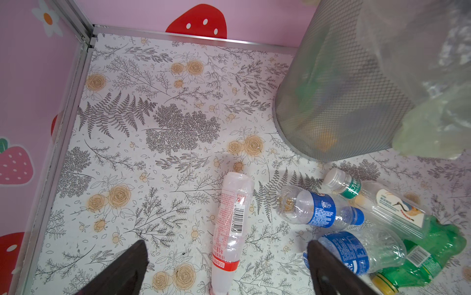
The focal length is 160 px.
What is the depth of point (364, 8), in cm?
13.0
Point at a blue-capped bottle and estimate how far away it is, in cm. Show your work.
Pixel: (303, 207)
Edge pixels: (316, 225), (324, 194)
Apparent size = sqrt((324 - 316)**2 + (225 - 194)**2) = 32 px
Physical size ~ 5.3 cm
Depth = focal length * physical size / apparent size = 160 * 5.3 / 32 = 26.5 cm
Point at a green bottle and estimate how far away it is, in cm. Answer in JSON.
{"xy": [422, 272], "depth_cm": 27.3}
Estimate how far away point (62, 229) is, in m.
0.291
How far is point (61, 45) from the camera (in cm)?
36.7
